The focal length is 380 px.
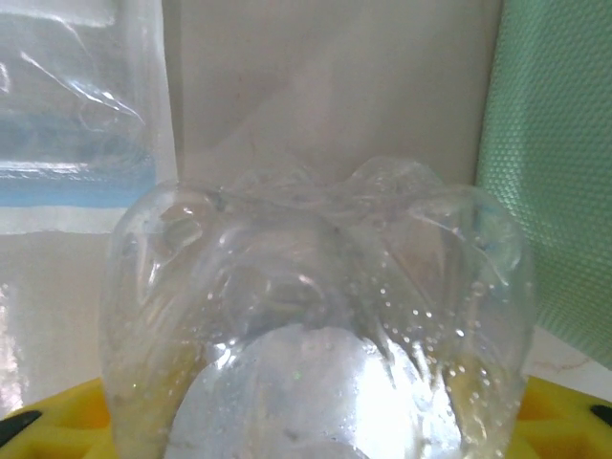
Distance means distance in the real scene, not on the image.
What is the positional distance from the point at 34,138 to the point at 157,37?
31mm

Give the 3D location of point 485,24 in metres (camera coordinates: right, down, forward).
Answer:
(0.044, -0.050, 0.091)

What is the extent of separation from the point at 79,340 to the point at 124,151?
0.049 m

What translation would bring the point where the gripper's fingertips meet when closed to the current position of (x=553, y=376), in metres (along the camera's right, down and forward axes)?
(0.082, 0.015, 0.033)

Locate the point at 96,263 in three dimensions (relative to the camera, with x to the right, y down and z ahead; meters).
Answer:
(-0.049, 0.008, 0.088)

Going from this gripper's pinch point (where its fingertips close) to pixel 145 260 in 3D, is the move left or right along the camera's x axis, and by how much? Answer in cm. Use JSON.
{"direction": "left", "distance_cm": 3.7}

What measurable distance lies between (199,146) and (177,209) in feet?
0.050

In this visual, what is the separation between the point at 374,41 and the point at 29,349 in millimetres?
110

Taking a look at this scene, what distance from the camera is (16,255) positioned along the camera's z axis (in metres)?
0.084

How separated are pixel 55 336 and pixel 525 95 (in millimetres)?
122

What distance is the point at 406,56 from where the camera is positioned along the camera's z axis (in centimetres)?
8.9

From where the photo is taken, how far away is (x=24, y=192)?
3.07 inches

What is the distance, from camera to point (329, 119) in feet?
0.294

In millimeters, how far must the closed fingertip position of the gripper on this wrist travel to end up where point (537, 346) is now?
79

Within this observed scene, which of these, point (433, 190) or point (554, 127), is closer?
point (554, 127)

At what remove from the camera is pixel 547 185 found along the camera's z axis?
0.079 meters

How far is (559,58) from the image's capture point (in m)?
0.073

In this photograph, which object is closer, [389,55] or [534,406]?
[534,406]

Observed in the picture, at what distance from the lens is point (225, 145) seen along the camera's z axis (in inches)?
3.41

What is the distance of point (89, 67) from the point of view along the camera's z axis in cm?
7.2

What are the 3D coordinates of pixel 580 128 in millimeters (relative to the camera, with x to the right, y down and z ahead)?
(52, -19, 70)

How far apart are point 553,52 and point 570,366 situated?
0.348ft

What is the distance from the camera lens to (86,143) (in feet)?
0.250

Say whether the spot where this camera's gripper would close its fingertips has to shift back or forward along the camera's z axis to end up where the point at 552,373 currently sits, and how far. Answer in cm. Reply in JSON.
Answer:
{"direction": "forward", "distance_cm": 3.3}
